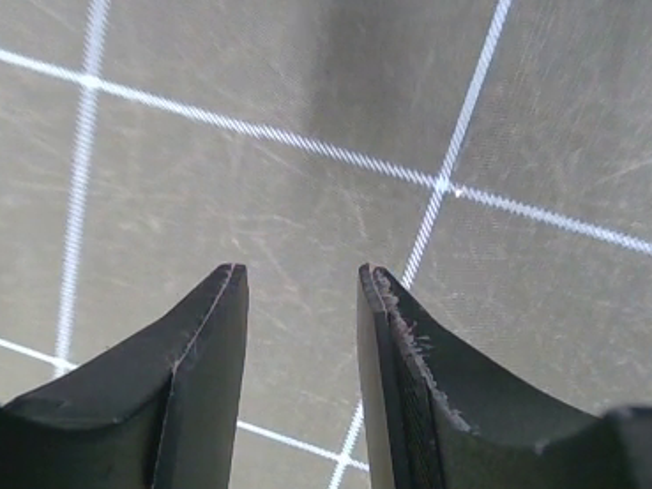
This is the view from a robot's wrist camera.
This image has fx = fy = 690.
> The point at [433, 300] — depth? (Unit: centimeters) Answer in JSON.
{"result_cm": 21.4}
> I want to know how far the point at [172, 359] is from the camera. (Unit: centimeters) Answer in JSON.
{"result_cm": 9.1}
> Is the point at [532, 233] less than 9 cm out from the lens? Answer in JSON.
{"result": false}
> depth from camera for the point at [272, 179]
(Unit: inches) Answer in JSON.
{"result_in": 8.1}
